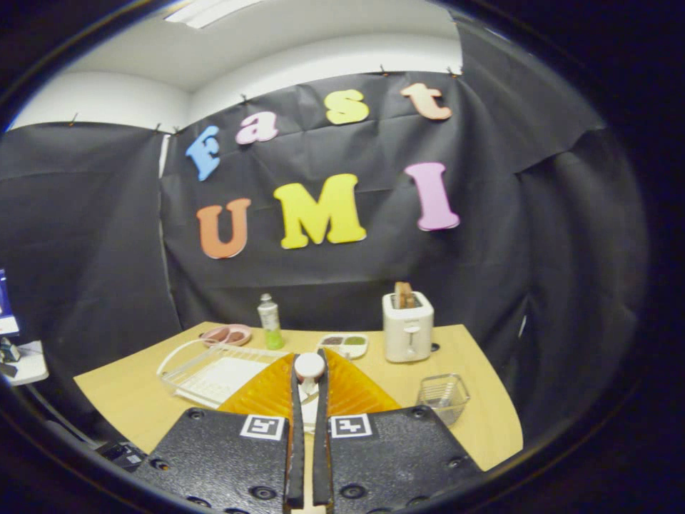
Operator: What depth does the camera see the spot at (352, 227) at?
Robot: 92.2 cm
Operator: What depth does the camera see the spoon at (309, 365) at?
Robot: 10.8 cm
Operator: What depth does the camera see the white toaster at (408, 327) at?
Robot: 54.1 cm
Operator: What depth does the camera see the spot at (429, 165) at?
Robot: 85.6 cm
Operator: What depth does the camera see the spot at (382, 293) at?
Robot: 90.7 cm
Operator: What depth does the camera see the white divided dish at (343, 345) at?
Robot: 69.6 cm
